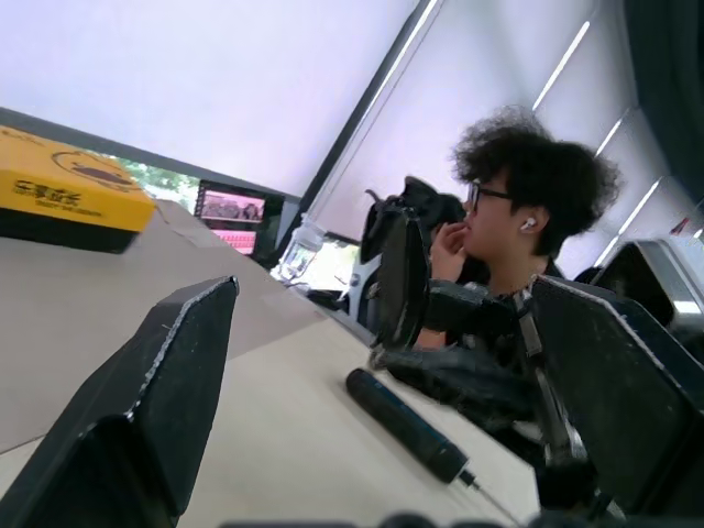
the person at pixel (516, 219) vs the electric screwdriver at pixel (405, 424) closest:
the electric screwdriver
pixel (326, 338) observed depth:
66.5 centimetres
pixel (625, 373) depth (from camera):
7.0 centimetres
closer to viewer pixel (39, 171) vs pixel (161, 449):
pixel (161, 449)
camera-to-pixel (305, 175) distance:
121.5 centimetres
